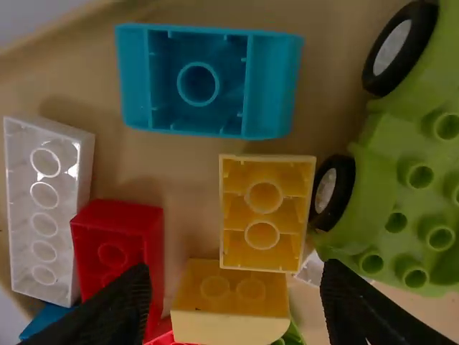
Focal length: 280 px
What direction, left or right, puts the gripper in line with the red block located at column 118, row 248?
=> left
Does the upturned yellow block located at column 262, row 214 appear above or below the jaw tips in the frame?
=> Above
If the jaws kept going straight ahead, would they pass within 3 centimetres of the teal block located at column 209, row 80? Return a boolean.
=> False
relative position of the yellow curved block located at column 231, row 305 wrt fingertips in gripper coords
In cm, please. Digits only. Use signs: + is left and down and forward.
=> [+0.2, +2.8, +1.1]
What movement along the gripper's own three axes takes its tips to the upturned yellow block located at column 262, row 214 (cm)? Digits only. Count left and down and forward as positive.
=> [-0.9, -1.3, +1.8]
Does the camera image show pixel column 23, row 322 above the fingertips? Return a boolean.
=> False
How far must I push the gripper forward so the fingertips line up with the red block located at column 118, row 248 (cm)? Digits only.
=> 2.0
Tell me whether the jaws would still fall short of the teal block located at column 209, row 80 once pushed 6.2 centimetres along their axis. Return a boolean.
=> False
